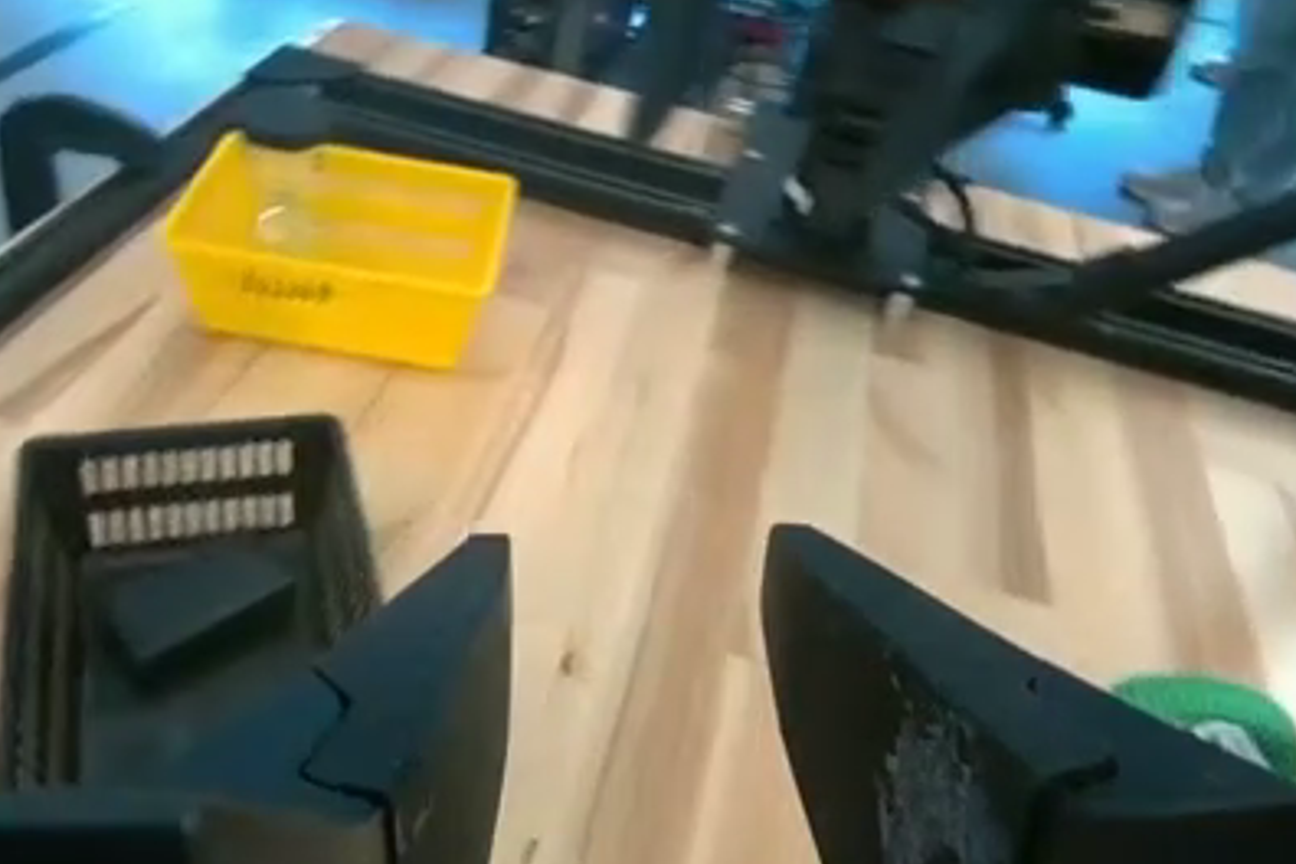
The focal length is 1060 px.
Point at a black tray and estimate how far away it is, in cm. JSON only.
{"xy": [171, 512], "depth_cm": 39.9}
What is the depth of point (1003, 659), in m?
0.075
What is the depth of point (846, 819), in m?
0.085
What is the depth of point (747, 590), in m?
0.439
